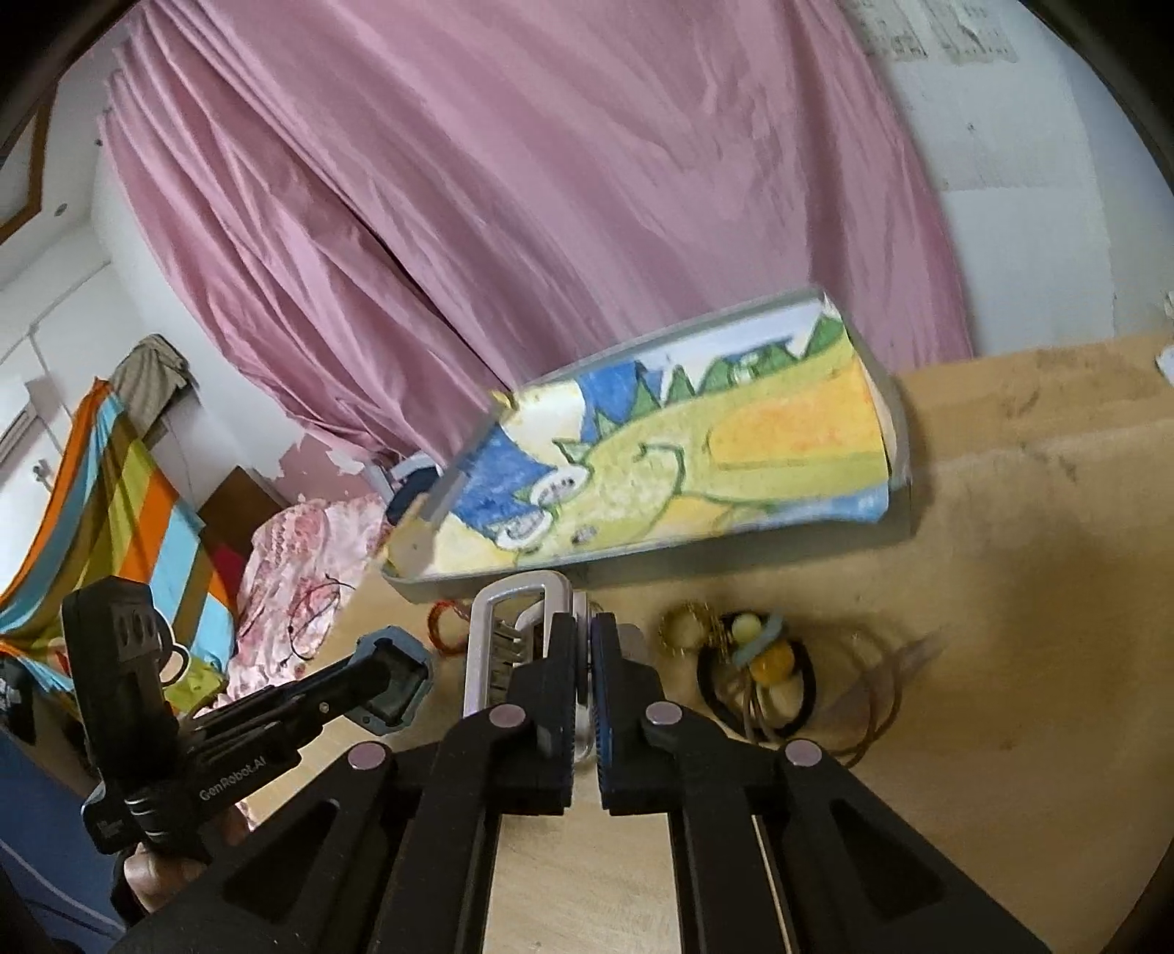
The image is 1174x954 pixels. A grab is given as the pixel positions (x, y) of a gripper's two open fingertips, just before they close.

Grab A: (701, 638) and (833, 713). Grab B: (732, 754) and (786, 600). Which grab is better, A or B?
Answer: B

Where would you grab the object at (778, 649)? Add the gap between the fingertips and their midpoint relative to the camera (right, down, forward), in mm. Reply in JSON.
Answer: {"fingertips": [[712, 719], [754, 609]], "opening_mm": 51, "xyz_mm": [62, 60, 166]}

